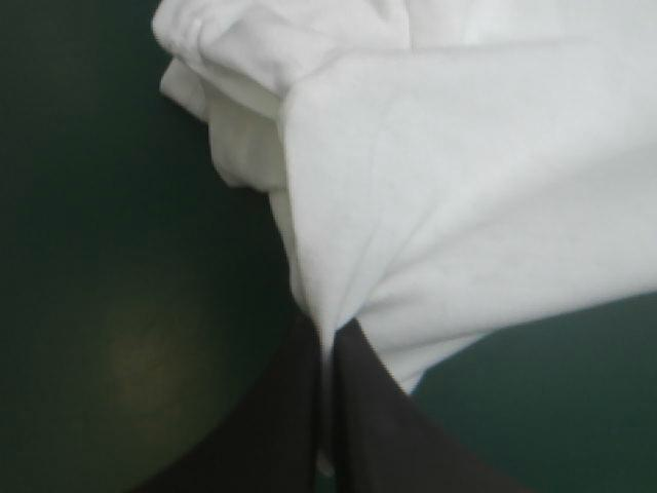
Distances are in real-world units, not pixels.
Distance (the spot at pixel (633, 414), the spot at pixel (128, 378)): 200 mm
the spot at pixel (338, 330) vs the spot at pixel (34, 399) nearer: the spot at pixel (338, 330)
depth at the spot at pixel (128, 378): 206 mm
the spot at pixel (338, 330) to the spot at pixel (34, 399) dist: 163 mm
